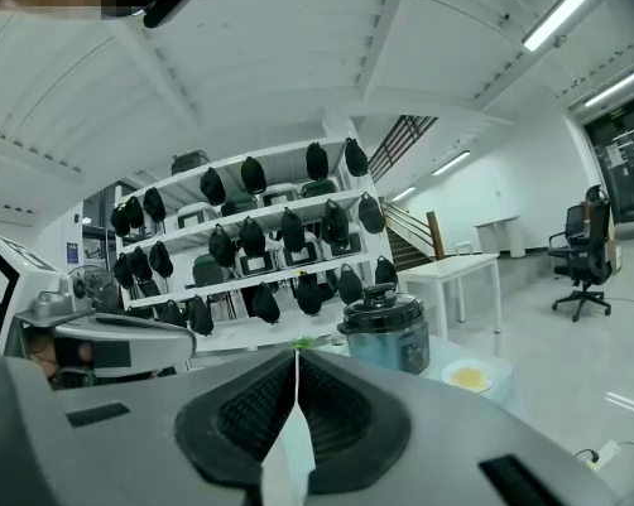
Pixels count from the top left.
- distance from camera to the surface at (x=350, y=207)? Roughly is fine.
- 1.7 m
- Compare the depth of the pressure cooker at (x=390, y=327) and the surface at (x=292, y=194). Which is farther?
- the surface at (x=292, y=194)
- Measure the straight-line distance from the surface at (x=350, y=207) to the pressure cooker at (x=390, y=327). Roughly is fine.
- 1.3 m
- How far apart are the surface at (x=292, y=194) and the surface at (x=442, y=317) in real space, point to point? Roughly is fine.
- 1.5 m
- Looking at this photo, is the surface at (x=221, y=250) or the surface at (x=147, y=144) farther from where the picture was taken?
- the surface at (x=147, y=144)
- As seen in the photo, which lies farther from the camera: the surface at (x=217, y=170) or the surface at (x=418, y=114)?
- the surface at (x=418, y=114)
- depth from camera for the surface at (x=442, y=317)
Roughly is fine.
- 1.3 m
